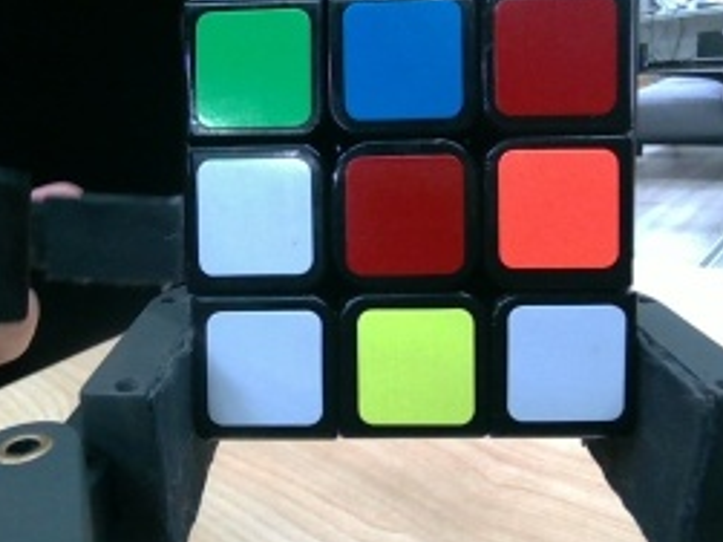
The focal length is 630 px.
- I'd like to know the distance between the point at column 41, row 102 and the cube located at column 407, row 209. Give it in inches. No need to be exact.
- I get 41 inches.
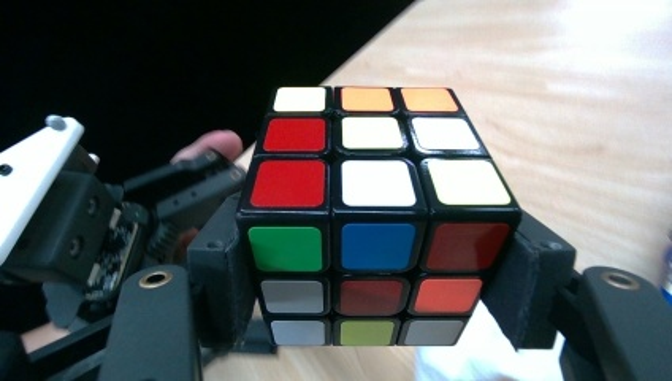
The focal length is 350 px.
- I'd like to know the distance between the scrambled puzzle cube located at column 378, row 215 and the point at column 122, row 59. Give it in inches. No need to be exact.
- I get 37 inches.
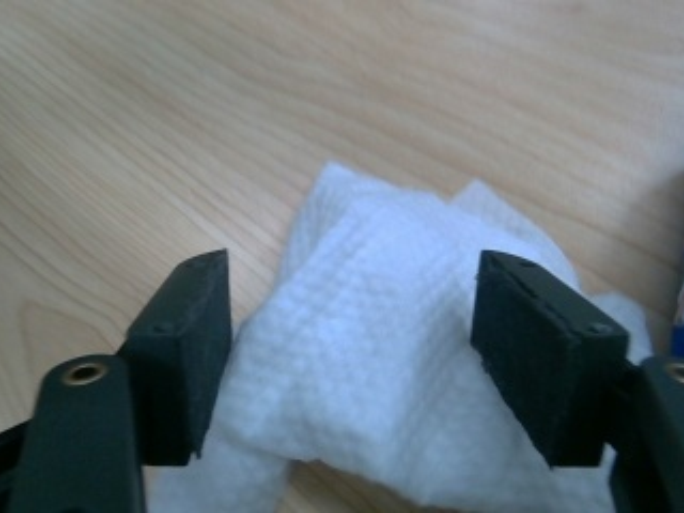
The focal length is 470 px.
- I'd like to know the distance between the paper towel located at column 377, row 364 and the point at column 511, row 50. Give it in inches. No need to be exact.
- I get 6 inches.
